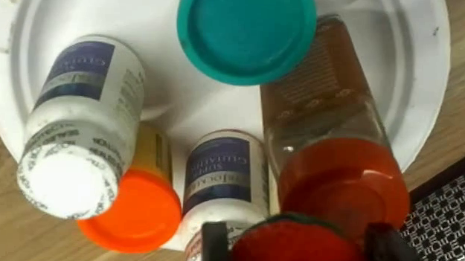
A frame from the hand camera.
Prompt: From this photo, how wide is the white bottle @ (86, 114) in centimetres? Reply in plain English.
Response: The width of the white bottle @ (86, 114) is 4.3cm.

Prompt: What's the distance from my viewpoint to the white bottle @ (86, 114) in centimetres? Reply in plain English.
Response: The estimated depth of the white bottle @ (86, 114) from the camera is 21.2cm.

